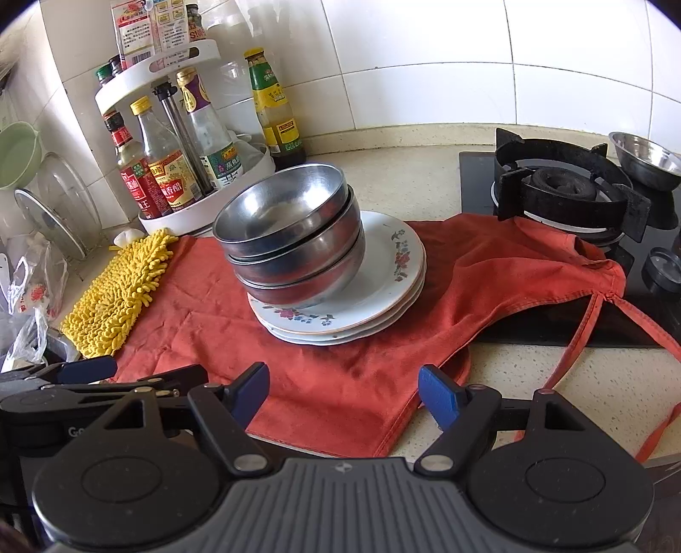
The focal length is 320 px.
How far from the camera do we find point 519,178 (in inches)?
11.22

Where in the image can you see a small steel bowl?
[647, 160]

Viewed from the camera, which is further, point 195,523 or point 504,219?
point 504,219

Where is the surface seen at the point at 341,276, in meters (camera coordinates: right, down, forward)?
(-0.003, -0.014, 0.241)

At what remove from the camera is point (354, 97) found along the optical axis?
53.7 centimetres

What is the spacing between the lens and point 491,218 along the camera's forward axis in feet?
1.073

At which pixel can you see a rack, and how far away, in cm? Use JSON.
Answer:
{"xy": [206, 206], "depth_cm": 46.8}

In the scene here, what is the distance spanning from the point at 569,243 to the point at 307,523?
11.05 inches

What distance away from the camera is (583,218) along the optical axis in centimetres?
26.0

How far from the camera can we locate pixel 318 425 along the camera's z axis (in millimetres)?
219

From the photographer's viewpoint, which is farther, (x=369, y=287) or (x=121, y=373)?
(x=121, y=373)

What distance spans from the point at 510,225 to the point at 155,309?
0.452 meters

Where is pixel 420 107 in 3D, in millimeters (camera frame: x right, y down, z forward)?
(145, -356, 518)

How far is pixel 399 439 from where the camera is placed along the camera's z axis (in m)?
0.204

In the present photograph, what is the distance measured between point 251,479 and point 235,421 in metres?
0.022

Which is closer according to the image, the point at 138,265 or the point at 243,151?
the point at 138,265

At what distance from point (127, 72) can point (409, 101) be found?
497 millimetres

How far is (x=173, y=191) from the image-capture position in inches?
17.40

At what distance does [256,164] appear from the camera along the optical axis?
532mm
